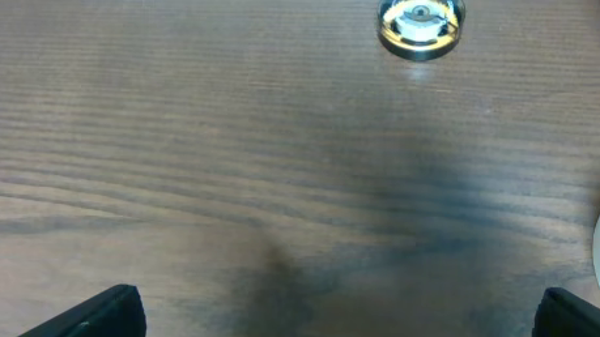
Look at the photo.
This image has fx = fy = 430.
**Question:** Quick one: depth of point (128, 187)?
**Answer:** 0.21 meters

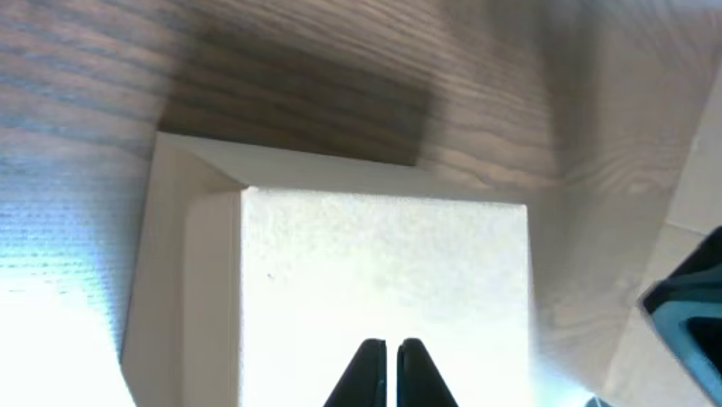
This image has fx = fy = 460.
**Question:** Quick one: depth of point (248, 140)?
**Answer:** 0.26 meters

